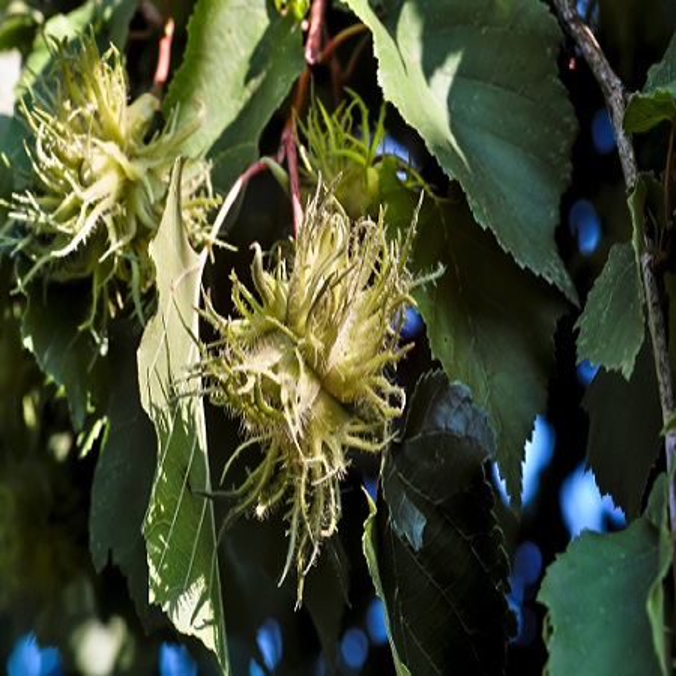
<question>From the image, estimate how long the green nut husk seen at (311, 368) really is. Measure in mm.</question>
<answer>71 mm</answer>
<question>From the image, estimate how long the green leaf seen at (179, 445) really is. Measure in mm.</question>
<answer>91 mm</answer>
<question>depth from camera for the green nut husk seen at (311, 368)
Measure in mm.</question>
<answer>327 mm</answer>
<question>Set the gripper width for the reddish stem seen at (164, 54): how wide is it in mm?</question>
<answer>3 mm</answer>
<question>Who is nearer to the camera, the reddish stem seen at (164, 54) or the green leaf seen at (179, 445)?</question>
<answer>the green leaf</answer>
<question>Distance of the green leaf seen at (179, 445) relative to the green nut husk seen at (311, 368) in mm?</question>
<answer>33 mm</answer>
